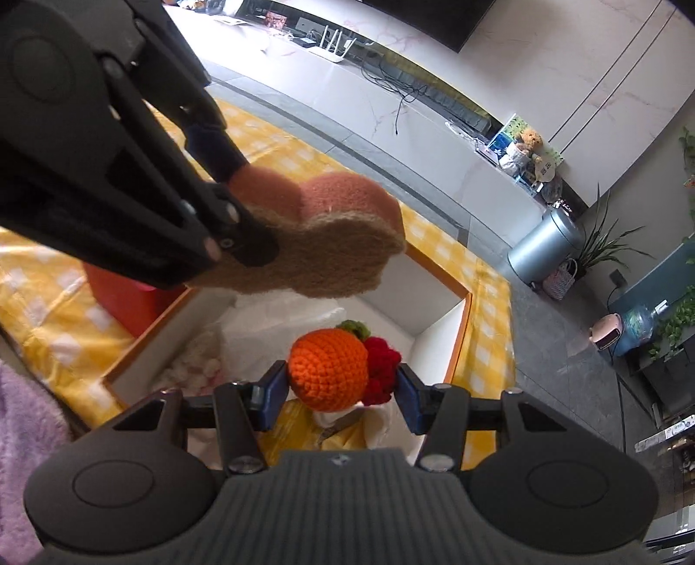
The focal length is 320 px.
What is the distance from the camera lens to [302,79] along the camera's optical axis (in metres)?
1.503

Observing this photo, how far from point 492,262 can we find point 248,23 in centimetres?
200.3

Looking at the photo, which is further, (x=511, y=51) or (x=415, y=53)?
(x=415, y=53)

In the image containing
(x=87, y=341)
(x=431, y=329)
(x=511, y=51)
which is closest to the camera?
(x=87, y=341)

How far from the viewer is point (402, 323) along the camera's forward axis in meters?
0.408

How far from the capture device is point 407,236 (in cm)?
54.3

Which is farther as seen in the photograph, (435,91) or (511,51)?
(435,91)

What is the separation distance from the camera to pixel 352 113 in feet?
5.063

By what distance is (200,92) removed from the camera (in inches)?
4.52

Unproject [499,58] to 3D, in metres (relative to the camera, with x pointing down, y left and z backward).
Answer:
(-1.232, -0.818, -1.238)

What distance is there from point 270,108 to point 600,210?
2.008 meters

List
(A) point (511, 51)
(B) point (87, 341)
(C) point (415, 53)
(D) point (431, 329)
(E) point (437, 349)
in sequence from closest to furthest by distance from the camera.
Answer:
1. (B) point (87, 341)
2. (E) point (437, 349)
3. (D) point (431, 329)
4. (A) point (511, 51)
5. (C) point (415, 53)

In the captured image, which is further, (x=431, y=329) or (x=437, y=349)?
(x=431, y=329)

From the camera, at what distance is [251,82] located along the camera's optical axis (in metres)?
1.552

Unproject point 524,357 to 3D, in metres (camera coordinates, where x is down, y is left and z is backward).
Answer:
(0.265, -0.749, -1.190)

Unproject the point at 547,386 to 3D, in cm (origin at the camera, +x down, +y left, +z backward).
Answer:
(39.9, -87.3, -116.3)

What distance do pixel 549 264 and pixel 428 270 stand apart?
4.710 feet

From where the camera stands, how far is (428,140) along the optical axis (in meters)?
1.500

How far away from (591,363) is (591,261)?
0.605 metres

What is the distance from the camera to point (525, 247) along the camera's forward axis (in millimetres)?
1499

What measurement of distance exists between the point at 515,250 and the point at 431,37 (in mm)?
1261

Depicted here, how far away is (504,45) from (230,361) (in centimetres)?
187.5

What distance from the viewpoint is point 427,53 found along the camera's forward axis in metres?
1.382
